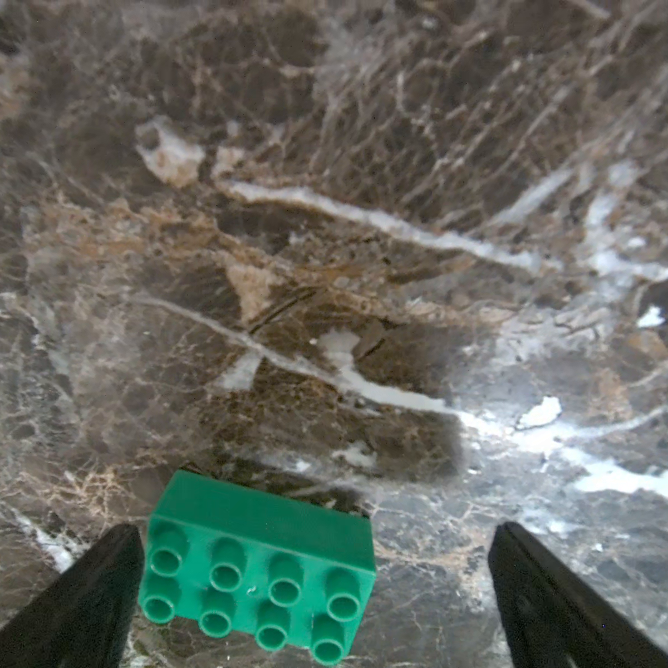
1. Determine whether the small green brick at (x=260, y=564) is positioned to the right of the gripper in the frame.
no
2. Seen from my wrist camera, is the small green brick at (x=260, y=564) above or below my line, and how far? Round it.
down 1 centimetre
